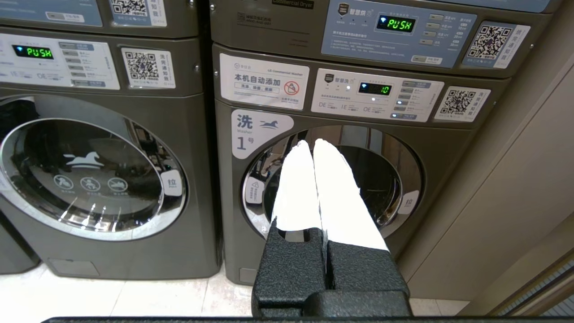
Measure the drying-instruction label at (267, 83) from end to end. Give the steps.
Physical size ≈ 18.8 cm
Opposite edges: (220, 76), (305, 89)
Size in pixels = √((305 - 220)² + (89 - 76)²) = 86 px
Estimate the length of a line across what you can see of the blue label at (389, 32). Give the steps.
Physical size ≈ 28.0 cm
Opposite edges: (325, 25), (464, 42)
Size in pixels = √((464 - 325)² + (42 - 25)²) = 140 px
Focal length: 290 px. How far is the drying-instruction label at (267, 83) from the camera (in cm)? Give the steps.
Distance from the camera = focal length × physical size / size in pixels = 290 × 18.8 / 86 = 63.4 cm
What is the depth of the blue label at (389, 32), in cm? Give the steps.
Distance from the camera = focal length × physical size / size in pixels = 290 × 28.0 / 140 = 58.0 cm
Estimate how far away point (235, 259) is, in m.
1.097
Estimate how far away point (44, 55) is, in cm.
58.9
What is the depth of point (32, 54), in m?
0.587
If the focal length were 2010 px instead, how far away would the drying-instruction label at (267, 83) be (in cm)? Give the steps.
Distance from the camera = focal length × physical size / size in pixels = 2010 × 18.8 / 86 = 439.4 cm
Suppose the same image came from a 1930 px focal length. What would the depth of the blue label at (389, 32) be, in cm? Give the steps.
Distance from the camera = focal length × physical size / size in pixels = 1930 × 28.0 / 140 = 386.0 cm
